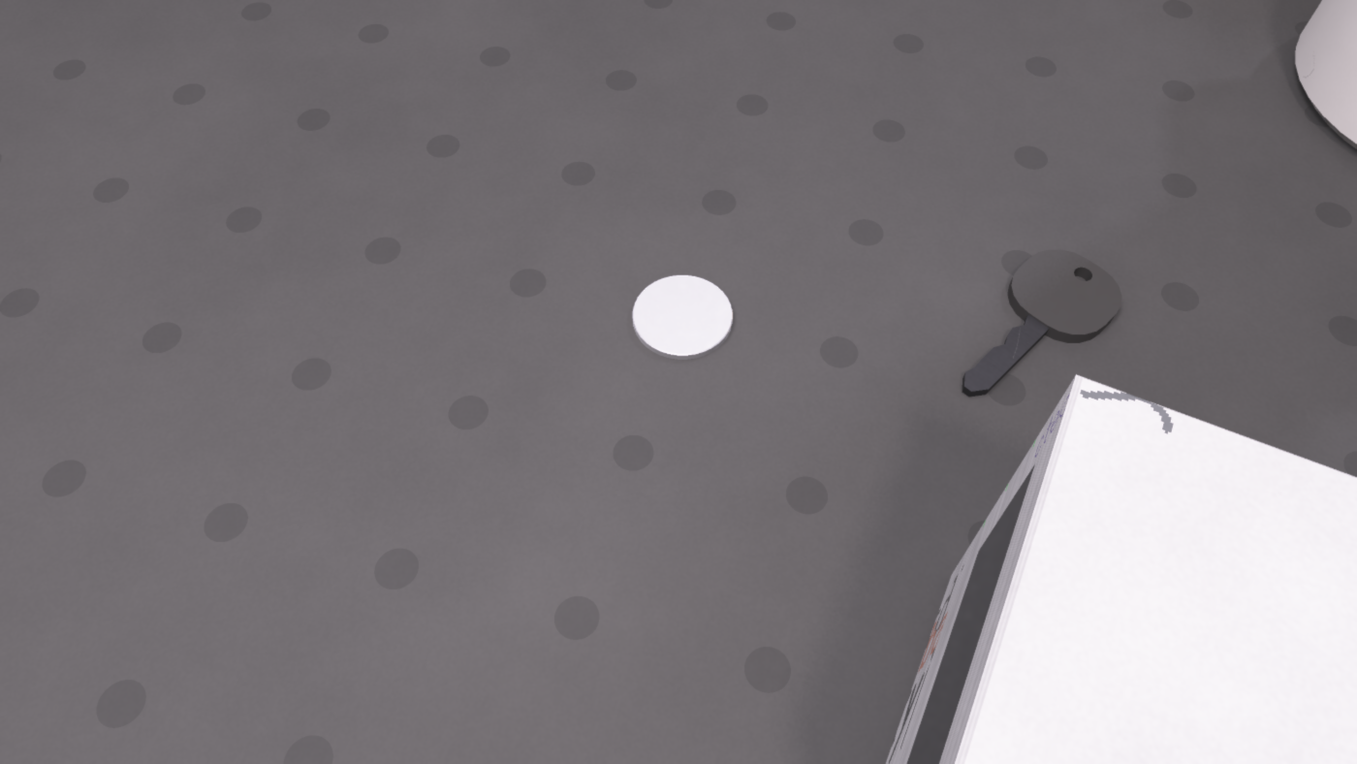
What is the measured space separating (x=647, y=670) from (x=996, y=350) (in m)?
0.099

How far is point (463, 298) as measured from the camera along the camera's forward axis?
0.711 ft

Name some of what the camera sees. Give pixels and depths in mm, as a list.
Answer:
- coin (682, 317): 212 mm

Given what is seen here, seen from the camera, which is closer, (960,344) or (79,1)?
(960,344)

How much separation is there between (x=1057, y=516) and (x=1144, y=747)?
2.6 cm

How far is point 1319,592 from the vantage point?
108 mm

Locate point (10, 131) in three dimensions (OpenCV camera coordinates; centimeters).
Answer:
(-16.7, -6.3, 24.5)

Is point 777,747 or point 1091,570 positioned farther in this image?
point 777,747

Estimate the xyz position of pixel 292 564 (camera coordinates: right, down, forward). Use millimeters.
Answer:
(-72, 34, 182)

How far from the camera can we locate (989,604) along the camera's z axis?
0.391 feet

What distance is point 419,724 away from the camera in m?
0.166

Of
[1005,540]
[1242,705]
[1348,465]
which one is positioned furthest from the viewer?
[1348,465]

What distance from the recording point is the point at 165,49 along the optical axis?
0.262 m

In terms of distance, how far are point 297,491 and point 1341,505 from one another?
0.170 meters

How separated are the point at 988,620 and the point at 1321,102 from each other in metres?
0.204

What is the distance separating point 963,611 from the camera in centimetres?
14.1

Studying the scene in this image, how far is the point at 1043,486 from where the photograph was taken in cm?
11.6

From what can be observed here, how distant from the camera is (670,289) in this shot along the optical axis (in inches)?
8.49
